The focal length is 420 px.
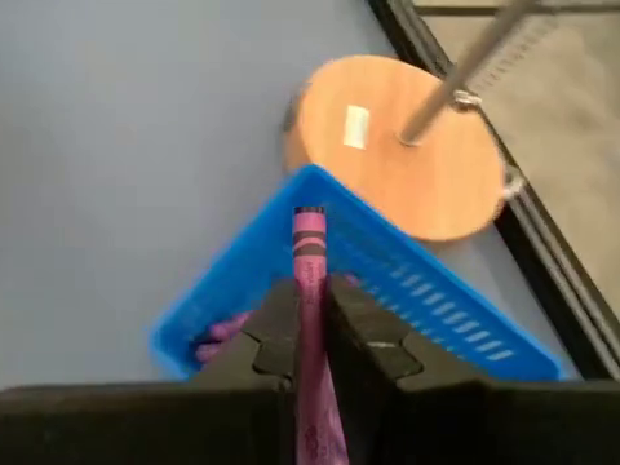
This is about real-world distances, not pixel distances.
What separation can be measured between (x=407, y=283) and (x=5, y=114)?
23.4 centimetres

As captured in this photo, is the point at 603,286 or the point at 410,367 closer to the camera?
the point at 410,367

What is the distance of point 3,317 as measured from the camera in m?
0.176

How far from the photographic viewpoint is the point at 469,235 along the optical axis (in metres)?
0.250

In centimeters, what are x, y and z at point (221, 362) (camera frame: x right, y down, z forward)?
(-1.4, 2.0, 6.3)

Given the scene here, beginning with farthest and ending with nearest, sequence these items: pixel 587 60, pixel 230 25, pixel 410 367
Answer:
pixel 587 60, pixel 230 25, pixel 410 367

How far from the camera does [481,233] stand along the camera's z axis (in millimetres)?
298

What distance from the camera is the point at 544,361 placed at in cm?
19.9

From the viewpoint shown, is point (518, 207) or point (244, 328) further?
point (518, 207)

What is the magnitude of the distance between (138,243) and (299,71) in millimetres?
175

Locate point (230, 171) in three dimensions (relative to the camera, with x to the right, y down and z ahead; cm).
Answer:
(-4.9, -3.7, 25.1)

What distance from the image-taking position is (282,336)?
7.2cm

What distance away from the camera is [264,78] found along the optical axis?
0.292m

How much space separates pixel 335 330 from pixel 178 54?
251 millimetres

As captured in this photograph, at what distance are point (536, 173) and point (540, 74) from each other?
671 mm

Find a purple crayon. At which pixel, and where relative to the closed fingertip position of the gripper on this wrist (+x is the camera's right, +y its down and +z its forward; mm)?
[309,264], offset (-1, -11, -8)

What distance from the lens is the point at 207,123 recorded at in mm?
259

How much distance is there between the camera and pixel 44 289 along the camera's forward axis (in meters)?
0.186
